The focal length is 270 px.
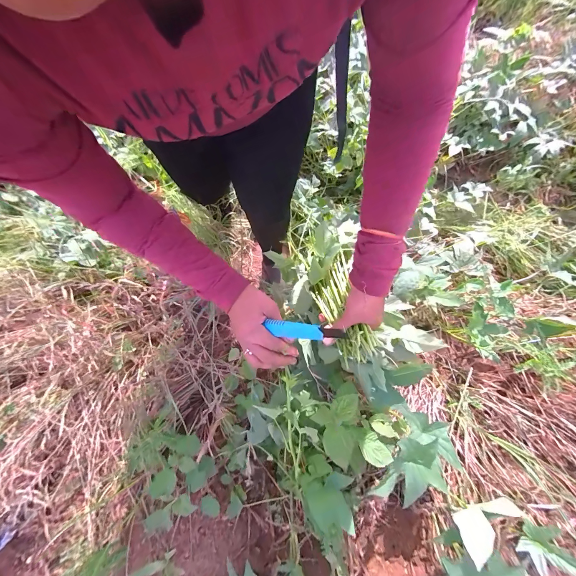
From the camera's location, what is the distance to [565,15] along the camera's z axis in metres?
1.222

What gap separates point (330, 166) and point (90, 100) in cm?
95.9

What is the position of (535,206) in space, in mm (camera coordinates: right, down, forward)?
(983, -323, 1087)

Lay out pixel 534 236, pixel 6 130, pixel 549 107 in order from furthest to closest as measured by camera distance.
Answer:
pixel 549 107 > pixel 534 236 > pixel 6 130

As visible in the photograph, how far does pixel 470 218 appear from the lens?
3.567ft

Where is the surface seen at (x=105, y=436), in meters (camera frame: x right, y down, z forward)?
(-0.436, 0.356, 0.653)

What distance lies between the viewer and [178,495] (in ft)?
1.626

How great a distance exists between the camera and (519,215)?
1.087 meters

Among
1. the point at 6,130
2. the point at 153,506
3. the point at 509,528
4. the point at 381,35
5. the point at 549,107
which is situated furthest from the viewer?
the point at 549,107

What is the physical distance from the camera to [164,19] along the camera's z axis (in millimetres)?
158

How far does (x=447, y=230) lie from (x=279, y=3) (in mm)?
1060

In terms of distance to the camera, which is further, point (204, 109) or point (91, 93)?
point (204, 109)

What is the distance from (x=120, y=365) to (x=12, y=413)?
23.5 centimetres

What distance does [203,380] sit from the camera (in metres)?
0.684

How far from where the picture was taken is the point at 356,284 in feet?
1.337

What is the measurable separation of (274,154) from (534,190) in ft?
3.856

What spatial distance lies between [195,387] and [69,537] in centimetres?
39.1

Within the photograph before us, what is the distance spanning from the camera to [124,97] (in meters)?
0.227

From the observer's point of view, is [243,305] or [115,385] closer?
[243,305]

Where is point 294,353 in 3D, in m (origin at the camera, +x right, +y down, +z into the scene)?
(0.010, 0.105, 0.439)

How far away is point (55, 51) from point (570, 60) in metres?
1.671

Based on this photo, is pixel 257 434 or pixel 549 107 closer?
pixel 257 434

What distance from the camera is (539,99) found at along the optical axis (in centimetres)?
112.6
